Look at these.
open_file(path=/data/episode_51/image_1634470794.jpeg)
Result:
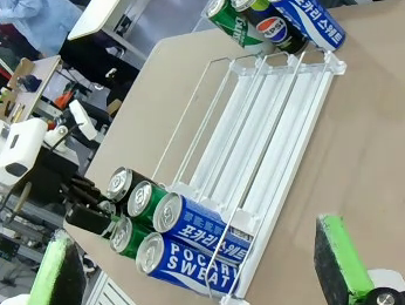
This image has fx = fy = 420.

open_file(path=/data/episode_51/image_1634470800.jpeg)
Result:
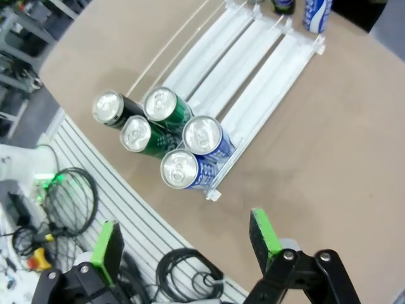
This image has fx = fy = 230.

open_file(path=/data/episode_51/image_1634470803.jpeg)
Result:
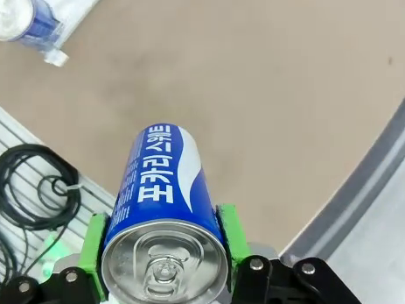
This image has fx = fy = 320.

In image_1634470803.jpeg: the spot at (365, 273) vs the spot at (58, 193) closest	the spot at (58, 193)
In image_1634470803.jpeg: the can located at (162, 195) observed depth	12.2 centimetres
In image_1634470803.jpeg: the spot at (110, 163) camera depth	42.1 centimetres
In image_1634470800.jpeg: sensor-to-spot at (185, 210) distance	42.8 centimetres
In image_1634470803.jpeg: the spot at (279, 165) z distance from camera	47.2 centimetres
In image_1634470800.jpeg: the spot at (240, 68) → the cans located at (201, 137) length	21.7 centimetres
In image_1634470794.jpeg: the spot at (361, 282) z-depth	10.0 centimetres
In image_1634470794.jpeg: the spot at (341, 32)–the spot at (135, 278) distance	54.3 centimetres
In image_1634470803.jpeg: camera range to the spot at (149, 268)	11.3 centimetres
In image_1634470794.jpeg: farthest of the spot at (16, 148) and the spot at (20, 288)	the spot at (20, 288)
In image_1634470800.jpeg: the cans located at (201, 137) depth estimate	28.7 centimetres
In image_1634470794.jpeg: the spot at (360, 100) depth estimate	54.0 centimetres
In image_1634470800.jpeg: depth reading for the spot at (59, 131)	72.6 centimetres
